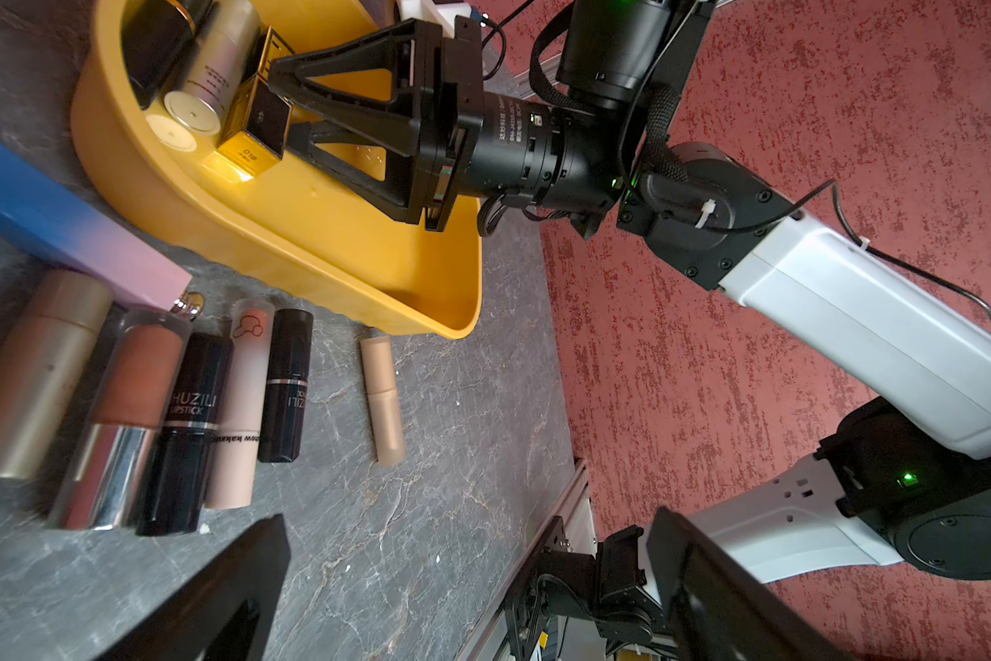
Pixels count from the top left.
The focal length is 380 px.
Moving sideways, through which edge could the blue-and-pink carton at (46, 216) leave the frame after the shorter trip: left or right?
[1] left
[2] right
[1] left
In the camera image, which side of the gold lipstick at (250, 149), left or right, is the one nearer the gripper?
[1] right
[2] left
[1] right
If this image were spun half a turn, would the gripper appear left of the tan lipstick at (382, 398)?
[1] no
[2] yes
[2] yes
